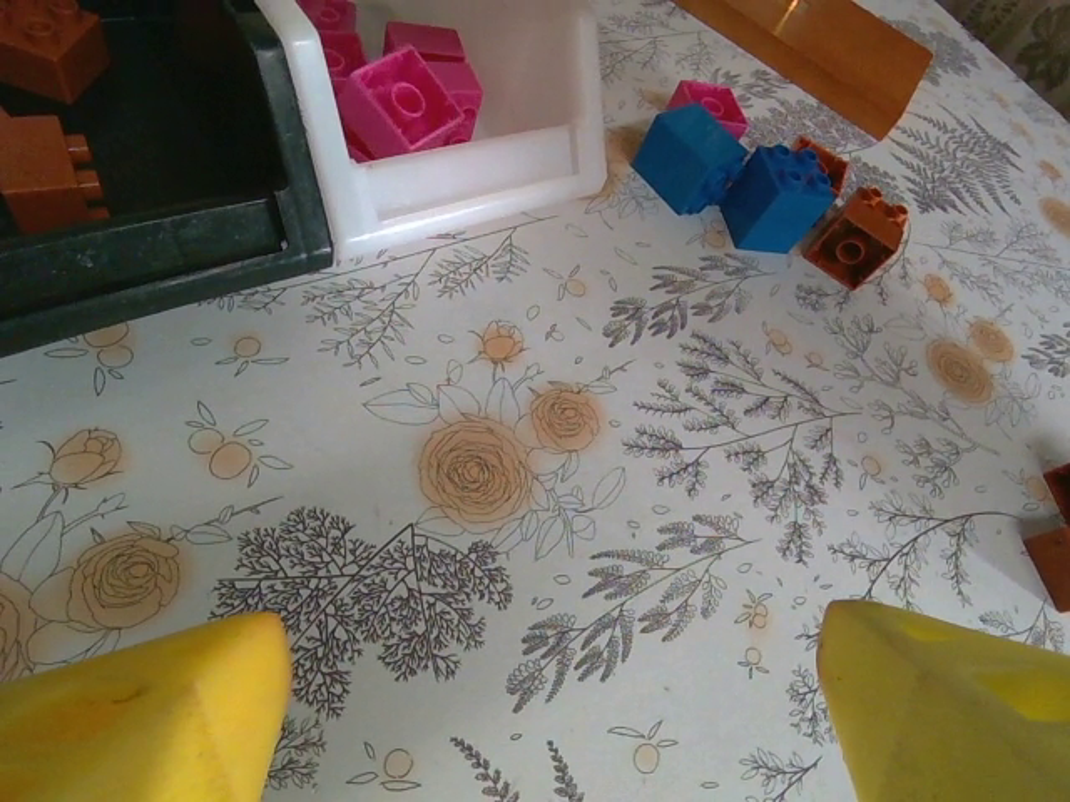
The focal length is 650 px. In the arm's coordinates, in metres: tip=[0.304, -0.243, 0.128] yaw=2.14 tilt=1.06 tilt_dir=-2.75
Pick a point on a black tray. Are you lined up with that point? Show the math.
Black tray: pixel (191, 126)
Going straight down, the gripper lands at: (438, 732)
Gap right in the picture: about -0.118 m
Gap up in the picture: about 0.209 m
Picture right, in the arm's axes = (cos(yaw), sin(yaw)) = (cos(2.14), sin(2.14)) = (-0.539, 0.842)
Picture up, in the arm's axes = (-sin(yaw), cos(yaw)) = (-0.842, -0.539)
Move = gap right * picture right + gap up * picture up = -0.118 * (-0.539, 0.842) + 0.209 * (-0.842, -0.539) = (-0.112, -0.212) m
New position = tip + move = (0.304, -0.243) + (-0.112, -0.212) = (0.192, -0.455) m
Length of the move = sqrt((-0.112)^2 + (-0.212)^2) = 0.240 m
Lined up (within 0.02 m)? 0.240 >= 0.02, so no
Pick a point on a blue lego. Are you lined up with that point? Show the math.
Blue lego: pixel (689, 157)
Going straight down, the gripper lands at: (438, 732)
Gap right in the picture: about 0.094 m
Gap up in the picture: about 0.241 m
Picture right, in the arm's axes = (cos(yaw), sin(yaw)) = (cos(2.14), sin(2.14)) = (-0.539, 0.842)
Picture up, in the arm's axes = (-sin(yaw), cos(yaw)) = (-0.842, -0.539)
Move = gap right * picture right + gap up * picture up = 0.094 * (-0.539, 0.842) + 0.241 * (-0.842, -0.539) = (-0.254, -0.051) m
New position = tip + move = (0.304, -0.243) + (-0.254, -0.051) = (0.050, -0.294) m
Length of the move = sqrt((-0.254)^2 + (-0.051)^2) = 0.259 m
Lined up (within 0.02 m)? 0.259 >= 0.02, so no
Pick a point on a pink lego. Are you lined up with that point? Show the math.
Pink lego: pixel (714, 99)
Going straight down, the gripper lands at: (438, 732)
Gap right in the picture: about 0.119 m
Gap up in the picture: about 0.303 m
Picture right, in the arm's axes = (cos(yaw), sin(yaw)) = (cos(2.14), sin(2.14)) = (-0.539, 0.842)
Picture up, in the arm's axes = (-sin(yaw), cos(yaw)) = (-0.842, -0.539)
Move = gap right * picture right + gap up * picture up = 0.119 * (-0.539, 0.842) + 0.303 * (-0.842, -0.539) = (-0.319, -0.063) m
New position = tip + move = (0.304, -0.243) + (-0.319, -0.063) = (-0.015, -0.306) m
Length of the move = sqrt((-0.319)^2 + (-0.063)^2) = 0.325 m
Lined up (within 0.02 m)? 0.325 >= 0.02, so no
